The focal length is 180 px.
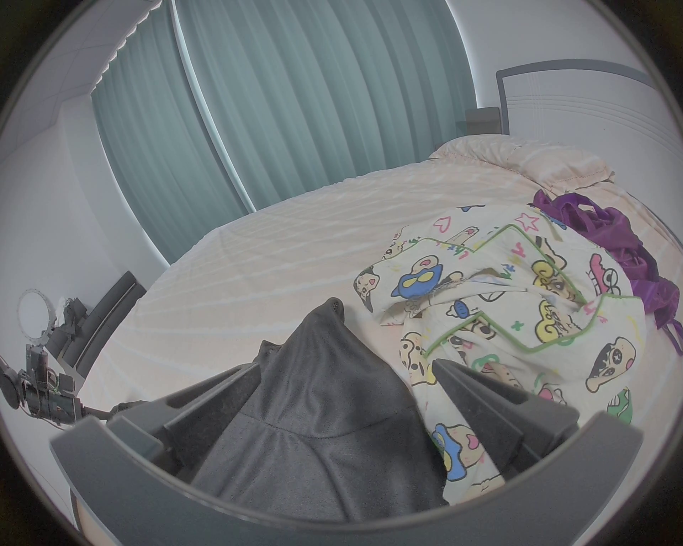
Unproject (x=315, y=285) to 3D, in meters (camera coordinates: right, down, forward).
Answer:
(-0.042, 0.021, 0.297)

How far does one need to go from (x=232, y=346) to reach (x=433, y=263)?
0.291m

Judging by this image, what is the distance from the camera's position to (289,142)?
1.054m

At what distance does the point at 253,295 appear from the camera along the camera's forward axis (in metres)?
0.332

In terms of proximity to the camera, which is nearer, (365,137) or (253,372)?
(253,372)

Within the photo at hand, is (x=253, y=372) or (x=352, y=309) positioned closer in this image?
(x=253, y=372)

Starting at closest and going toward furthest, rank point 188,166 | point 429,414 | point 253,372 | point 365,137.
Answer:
point 253,372, point 429,414, point 365,137, point 188,166

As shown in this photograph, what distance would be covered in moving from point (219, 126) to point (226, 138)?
106 mm

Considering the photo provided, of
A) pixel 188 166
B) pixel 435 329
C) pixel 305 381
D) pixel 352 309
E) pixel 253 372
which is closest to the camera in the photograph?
pixel 253 372

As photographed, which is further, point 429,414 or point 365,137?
point 365,137

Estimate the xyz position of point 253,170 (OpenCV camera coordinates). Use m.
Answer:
(-0.647, -0.750, 1.171)

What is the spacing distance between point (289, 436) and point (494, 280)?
21.2 cm

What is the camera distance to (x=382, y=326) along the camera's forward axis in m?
0.201

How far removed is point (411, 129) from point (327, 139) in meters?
0.569

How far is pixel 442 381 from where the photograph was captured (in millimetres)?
77

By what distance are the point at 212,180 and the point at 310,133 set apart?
874 millimetres

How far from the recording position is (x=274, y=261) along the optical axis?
0.413 meters

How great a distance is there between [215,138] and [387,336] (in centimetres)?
165.7

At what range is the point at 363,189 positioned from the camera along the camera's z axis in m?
0.651

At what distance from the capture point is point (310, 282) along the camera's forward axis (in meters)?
0.309

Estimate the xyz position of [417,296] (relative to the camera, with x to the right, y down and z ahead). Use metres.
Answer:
(0.064, 0.020, 0.146)

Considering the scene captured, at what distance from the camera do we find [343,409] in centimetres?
13.1

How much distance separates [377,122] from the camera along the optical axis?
96.7 cm
